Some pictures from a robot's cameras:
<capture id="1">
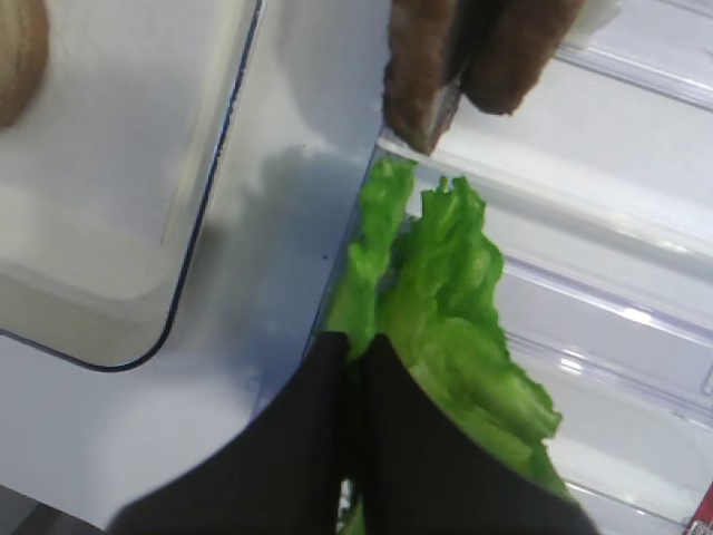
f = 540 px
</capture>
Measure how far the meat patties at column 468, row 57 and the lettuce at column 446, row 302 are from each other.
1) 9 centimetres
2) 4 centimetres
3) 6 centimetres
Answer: 3
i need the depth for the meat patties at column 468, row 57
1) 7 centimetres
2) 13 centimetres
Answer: 2
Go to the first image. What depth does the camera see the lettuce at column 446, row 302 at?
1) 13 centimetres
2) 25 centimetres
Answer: 1
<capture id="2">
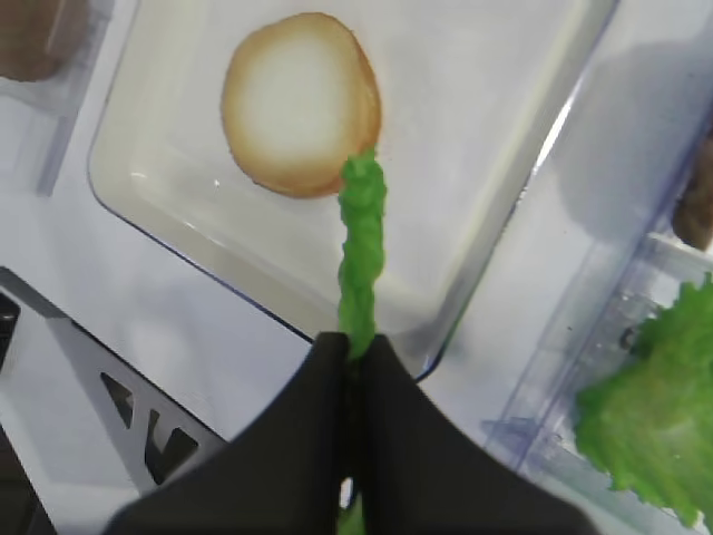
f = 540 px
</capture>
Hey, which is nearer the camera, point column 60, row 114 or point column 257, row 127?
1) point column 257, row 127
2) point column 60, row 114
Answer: 1
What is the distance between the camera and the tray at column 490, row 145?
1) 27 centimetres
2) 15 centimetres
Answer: 1
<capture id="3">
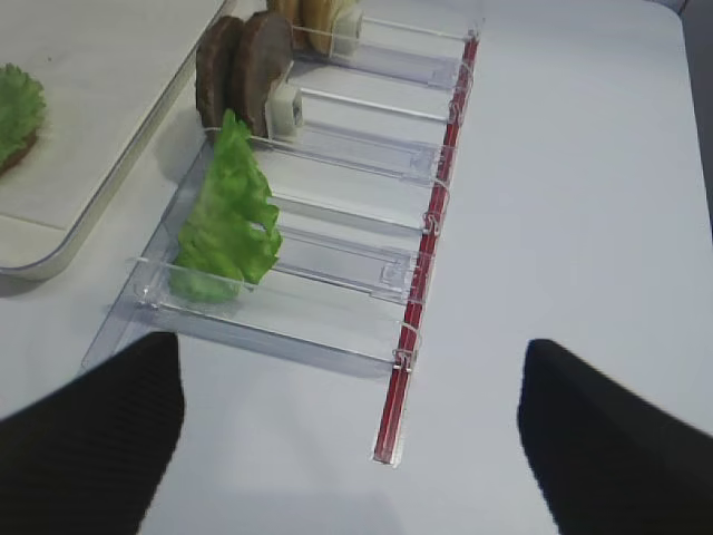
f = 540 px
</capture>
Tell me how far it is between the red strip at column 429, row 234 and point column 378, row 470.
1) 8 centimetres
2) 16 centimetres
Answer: 2
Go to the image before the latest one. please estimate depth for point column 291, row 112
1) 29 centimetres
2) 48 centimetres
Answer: 1
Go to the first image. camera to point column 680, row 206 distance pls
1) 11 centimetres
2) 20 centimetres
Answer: 2
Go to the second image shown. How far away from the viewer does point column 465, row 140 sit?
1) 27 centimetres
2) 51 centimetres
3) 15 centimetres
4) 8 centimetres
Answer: 1
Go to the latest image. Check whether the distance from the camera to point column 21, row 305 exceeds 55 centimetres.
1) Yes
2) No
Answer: 2
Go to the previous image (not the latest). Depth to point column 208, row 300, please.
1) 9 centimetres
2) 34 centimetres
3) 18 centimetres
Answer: 2
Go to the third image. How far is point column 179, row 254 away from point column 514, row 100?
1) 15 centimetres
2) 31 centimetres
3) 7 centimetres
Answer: 2
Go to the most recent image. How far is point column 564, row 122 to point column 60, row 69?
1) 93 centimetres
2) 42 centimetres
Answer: 2
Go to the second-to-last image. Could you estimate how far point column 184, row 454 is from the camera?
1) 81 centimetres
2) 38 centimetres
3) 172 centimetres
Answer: 2
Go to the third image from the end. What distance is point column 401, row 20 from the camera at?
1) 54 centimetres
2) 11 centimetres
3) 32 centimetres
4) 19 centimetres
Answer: 2
